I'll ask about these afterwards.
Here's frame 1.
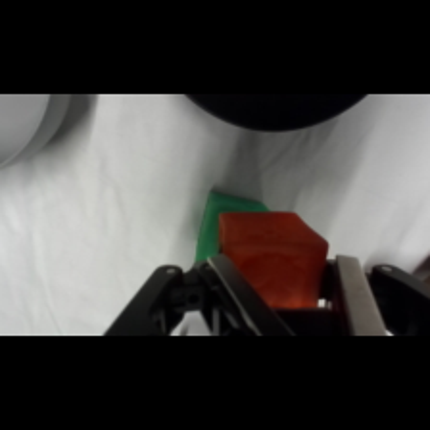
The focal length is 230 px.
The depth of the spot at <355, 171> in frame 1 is 22 cm.
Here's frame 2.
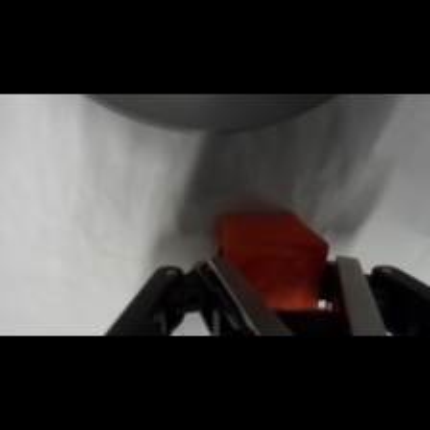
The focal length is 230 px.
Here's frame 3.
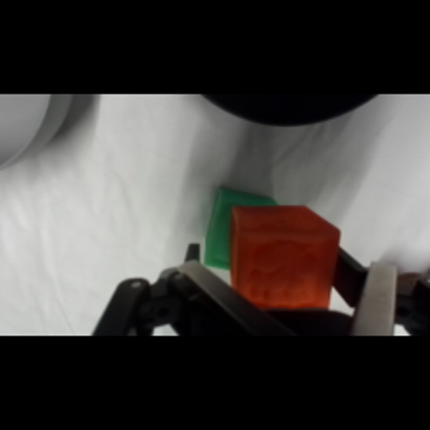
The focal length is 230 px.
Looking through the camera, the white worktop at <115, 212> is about 22 cm away.
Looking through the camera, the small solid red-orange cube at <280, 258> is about 12 cm away.
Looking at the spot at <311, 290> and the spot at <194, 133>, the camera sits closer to the spot at <311, 290>.
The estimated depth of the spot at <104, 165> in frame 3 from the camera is 21 cm.
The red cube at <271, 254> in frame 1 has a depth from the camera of 12 cm.
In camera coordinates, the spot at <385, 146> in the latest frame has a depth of 21 cm.
